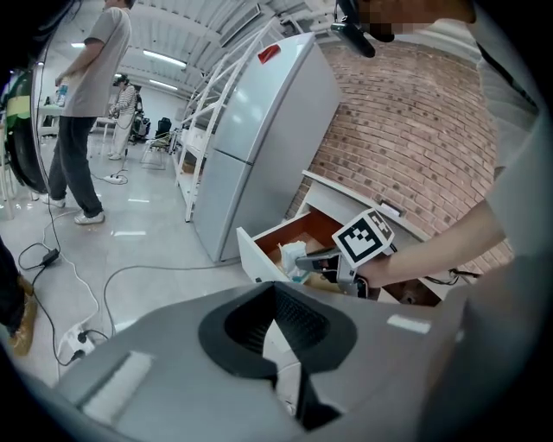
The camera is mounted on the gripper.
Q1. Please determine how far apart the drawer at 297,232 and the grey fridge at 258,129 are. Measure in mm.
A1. 475 mm

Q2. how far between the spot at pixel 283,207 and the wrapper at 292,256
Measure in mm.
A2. 742 mm

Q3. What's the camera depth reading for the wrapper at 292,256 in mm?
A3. 289 mm

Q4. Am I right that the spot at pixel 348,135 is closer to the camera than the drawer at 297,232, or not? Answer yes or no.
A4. No

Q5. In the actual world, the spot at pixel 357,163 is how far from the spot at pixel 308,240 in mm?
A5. 697 mm

